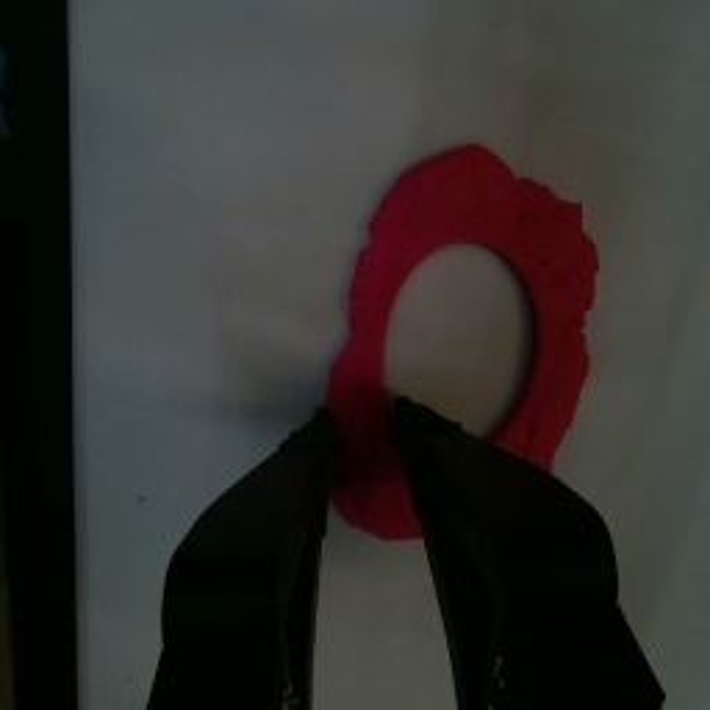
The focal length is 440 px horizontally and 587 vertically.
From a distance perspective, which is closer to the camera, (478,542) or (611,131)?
(478,542)

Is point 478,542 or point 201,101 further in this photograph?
point 201,101

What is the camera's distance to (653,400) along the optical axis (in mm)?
158

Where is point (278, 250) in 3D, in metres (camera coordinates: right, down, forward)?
(-0.024, -0.025, 0.133)

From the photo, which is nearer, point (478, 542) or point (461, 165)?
point (478, 542)

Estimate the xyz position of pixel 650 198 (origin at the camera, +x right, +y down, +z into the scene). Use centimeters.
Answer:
(9.7, -4.0, 14.2)

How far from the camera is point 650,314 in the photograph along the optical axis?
0.495 feet

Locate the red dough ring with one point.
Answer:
(564, 306)

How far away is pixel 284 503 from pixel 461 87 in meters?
0.104

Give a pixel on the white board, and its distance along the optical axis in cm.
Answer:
(195, 223), 13.0 cm

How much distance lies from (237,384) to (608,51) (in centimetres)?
13.9

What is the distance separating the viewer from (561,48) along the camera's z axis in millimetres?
130

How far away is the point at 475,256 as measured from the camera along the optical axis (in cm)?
14.1

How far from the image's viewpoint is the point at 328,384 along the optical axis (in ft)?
0.470

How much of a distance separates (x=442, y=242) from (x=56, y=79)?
0.115 metres

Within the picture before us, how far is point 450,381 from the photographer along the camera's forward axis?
0.149 metres

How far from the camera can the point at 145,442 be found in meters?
0.143

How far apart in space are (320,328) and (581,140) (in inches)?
3.70

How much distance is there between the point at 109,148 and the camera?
0.123m
